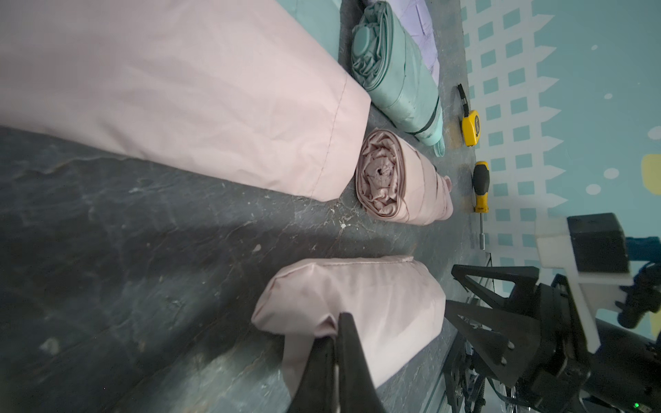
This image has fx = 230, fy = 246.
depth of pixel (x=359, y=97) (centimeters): 15
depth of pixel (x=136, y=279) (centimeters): 8
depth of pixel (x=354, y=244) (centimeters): 18
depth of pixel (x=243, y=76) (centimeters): 10
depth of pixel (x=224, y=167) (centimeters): 10
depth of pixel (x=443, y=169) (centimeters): 37
